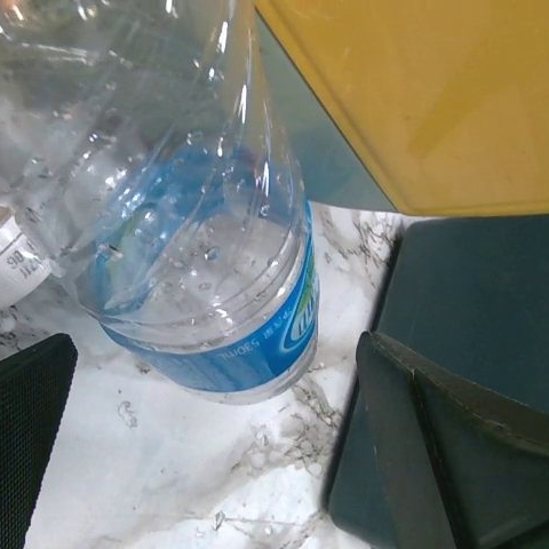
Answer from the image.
Input: Taking x to grow rightward, would the offset dx = x_centre - x_object for the white cap at pixel 2,269 be positive or negative?
A) negative
B) positive
Output: B)
Input: If the white cap at pixel 2,269 and the bottle at pixel 86,105 swapped places, which way would the white cap at pixel 2,269 have to move across the image, left or right?
A) left
B) right
Output: B)
Input: In a Cartesian frame with y pointing up over the image, would subtracting the y of the bottle at pixel 86,105 from the y of the white cap at pixel 2,269 give a negative or positive number?
A) negative
B) positive
Output: A)
Input: Would it be wrong to say the bottle at pixel 86,105 is in the right half of the picture?
A) no
B) yes
Output: B)
Input: If y counts upward from the bottom of the image, does min(y of the bottle at pixel 86,105, y of the white cap at pixel 2,269) equal the y of the bottle at pixel 86,105?
A) yes
B) no
Output: B)
